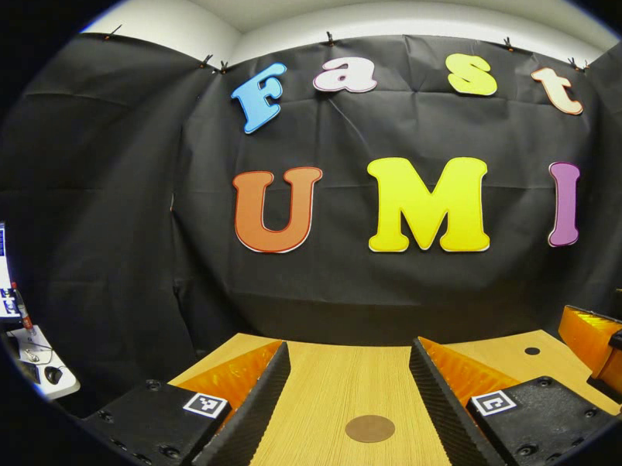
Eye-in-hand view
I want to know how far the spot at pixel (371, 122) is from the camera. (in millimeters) 659 millimeters
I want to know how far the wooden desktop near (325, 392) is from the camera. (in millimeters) 414 millimeters
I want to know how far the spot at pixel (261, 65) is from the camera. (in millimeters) 795 millimeters
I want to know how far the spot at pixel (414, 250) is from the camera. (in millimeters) 611 millimeters
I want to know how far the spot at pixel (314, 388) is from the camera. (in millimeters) 431 millimeters
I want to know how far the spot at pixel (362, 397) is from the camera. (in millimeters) 385 millimeters
